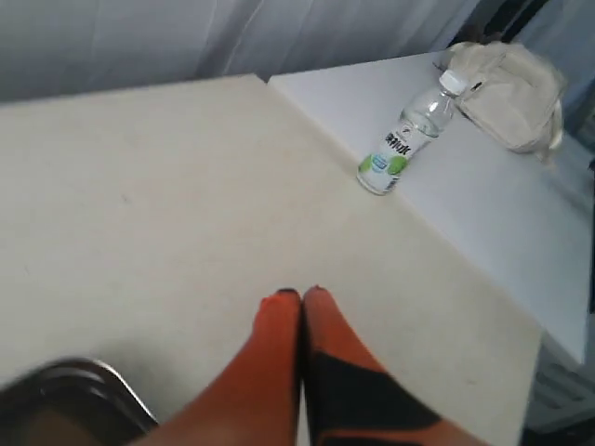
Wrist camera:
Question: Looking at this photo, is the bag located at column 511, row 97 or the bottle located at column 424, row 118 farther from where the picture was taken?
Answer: the bag

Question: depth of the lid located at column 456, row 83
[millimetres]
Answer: 682 mm

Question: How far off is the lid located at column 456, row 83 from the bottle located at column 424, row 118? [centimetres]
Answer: 6.7 cm

